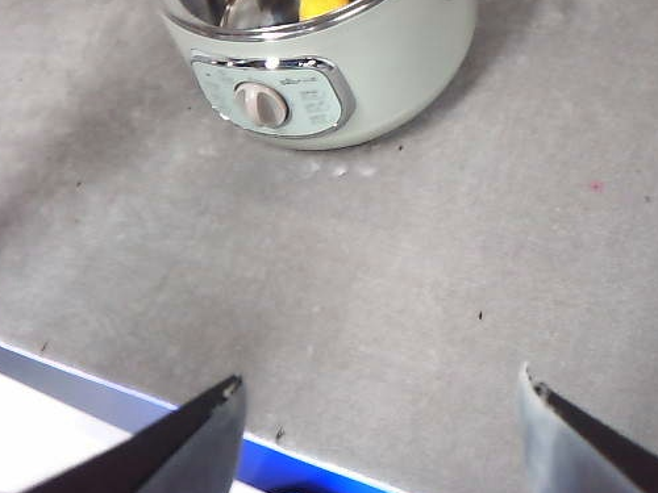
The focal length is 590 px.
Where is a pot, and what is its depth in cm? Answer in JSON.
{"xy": [315, 53], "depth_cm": 38.9}
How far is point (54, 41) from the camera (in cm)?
63.3
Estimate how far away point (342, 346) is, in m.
0.425
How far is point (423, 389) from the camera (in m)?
0.400
